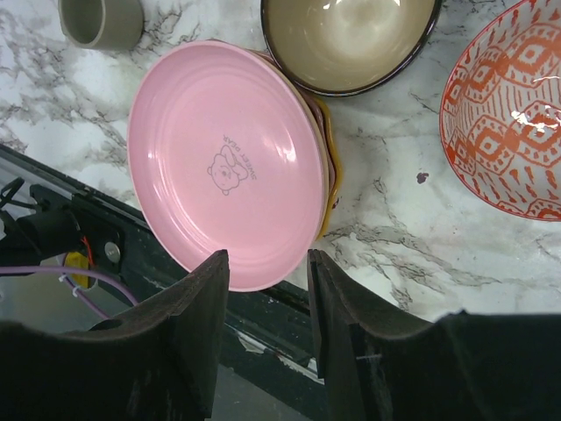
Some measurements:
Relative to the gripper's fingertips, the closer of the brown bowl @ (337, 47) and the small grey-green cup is the brown bowl.
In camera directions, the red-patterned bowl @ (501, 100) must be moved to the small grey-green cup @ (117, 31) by 11.7 inches left, 3.9 inches up and 4.0 inches forward.
